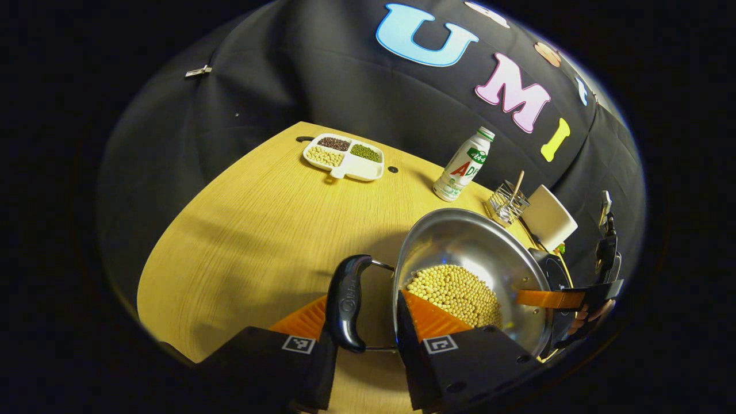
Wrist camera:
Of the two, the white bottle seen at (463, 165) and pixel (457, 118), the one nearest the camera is the white bottle seen at (463, 165).
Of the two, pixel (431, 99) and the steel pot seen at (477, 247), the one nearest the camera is the steel pot seen at (477, 247).
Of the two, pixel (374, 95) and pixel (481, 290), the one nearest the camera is pixel (481, 290).
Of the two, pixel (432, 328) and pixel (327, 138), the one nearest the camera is pixel (432, 328).
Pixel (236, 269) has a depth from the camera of 14 cm.
